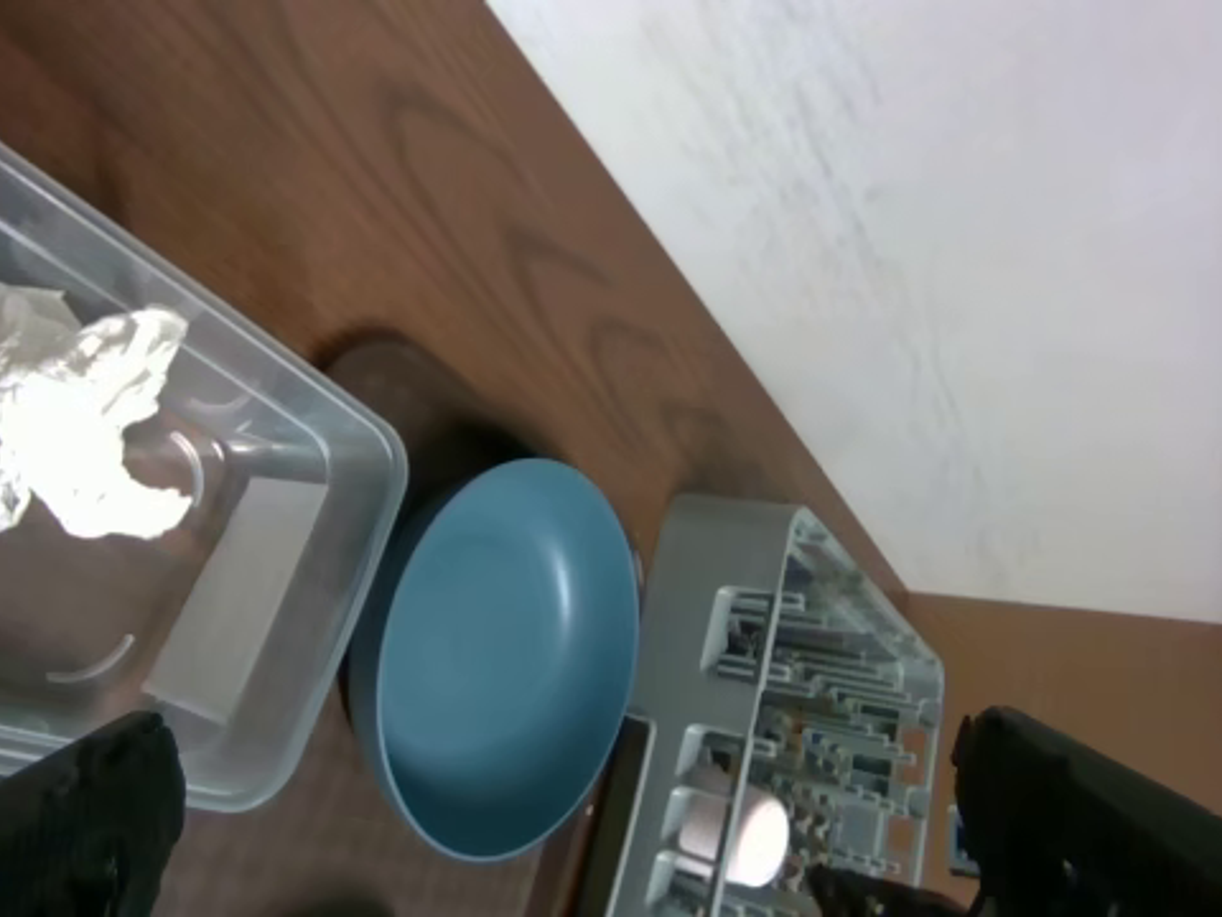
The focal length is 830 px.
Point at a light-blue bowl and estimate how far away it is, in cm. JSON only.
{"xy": [492, 658], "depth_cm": 47.3}
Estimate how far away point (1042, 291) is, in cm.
54.9
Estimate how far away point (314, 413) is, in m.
0.286
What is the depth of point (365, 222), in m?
0.403
